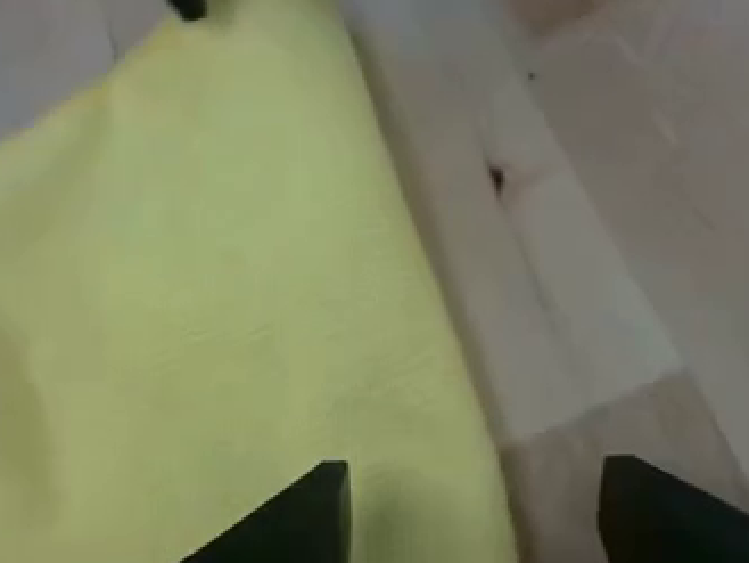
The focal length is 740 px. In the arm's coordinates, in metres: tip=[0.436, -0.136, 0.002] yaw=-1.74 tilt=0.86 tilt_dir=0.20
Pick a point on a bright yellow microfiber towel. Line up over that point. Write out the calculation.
Bright yellow microfiber towel: at (108, 320)
Going straight down, the gripper lands at: (479, 497)
Offset right in the image ~ -0.076 m
Offset up in the image ~ 0.043 m
Image right, in the arm's axes = (cos(yaw), sin(yaw)) = (cos(-1.74), sin(-1.74)) = (-0.168, -0.986)
Image up, in the arm's axes = (-sin(yaw), cos(yaw)) = (0.986, -0.168)
Move = offset right * image right + offset up * image up = -0.076 * (-0.168, -0.986) + 0.043 * (0.986, -0.168) = (0.055, 0.068) m
New position = tip + move = (0.436, -0.136) + (0.055, 0.068) = (0.491, -0.068) m
Length of the move = sqrt(0.055**2 + 0.068**2) = 0.087 m
Lined up already (within 0.02 m)? 0.087 >= 0.02, so no
